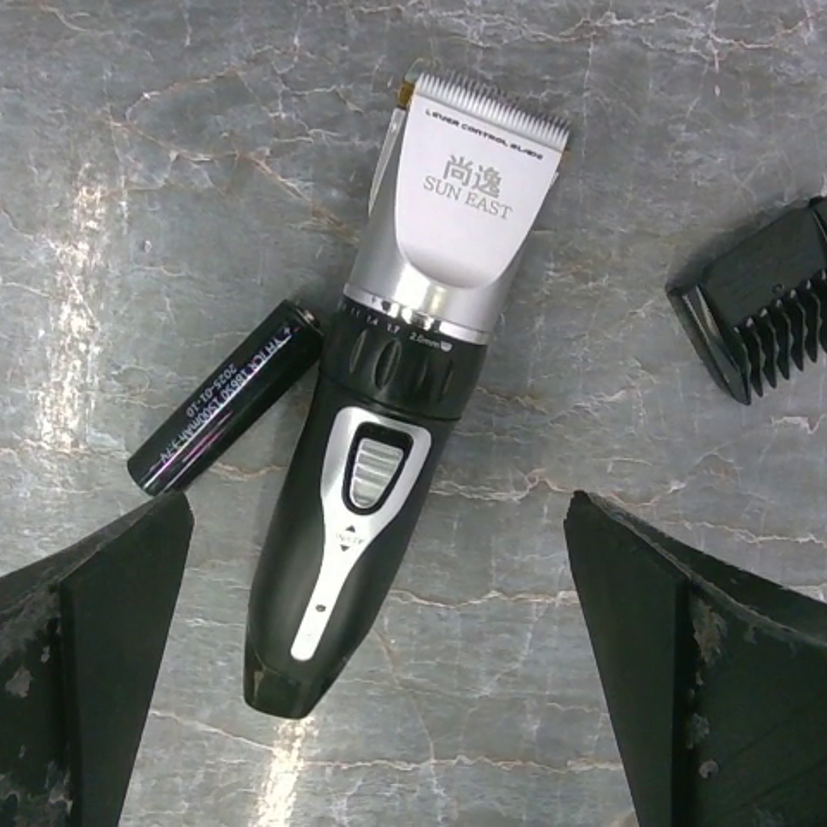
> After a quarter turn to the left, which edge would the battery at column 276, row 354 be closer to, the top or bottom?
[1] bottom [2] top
[1] bottom
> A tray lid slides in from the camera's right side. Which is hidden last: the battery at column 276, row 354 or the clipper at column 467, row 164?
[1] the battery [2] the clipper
[1] the battery
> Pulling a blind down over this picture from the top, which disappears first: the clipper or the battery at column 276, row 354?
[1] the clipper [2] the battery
[1] the clipper
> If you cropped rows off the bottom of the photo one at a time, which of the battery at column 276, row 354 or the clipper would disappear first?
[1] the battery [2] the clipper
[1] the battery
